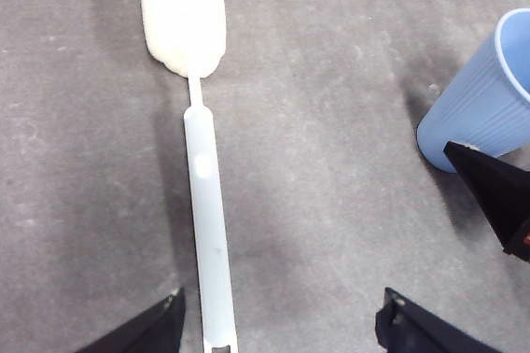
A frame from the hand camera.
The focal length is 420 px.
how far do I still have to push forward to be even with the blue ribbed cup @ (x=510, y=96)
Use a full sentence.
Only counting the approach direction, the blue ribbed cup @ (x=510, y=96) is forward of the fingertip plane by 16 centimetres.
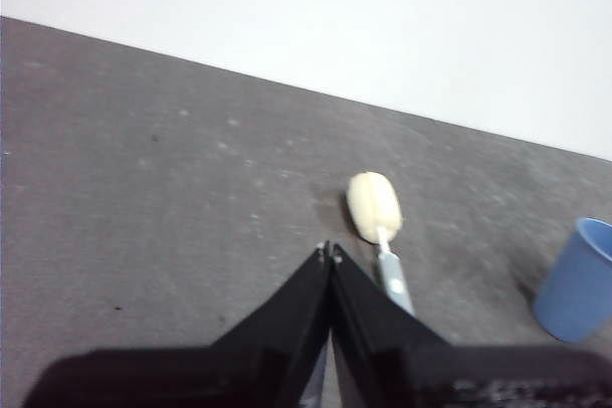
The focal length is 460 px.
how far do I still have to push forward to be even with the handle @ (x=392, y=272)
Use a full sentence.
Only counting the approach direction, the handle @ (x=392, y=272) is forward of the fingertip plane by 25 centimetres.
